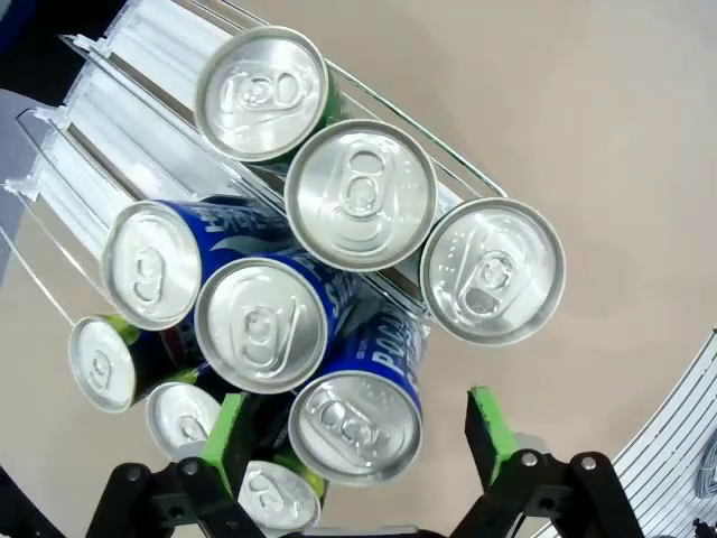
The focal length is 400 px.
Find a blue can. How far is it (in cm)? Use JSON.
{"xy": [354, 419], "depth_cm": 14.8}
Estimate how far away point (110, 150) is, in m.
0.282
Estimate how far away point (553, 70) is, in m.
0.245
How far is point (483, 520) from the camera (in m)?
0.075
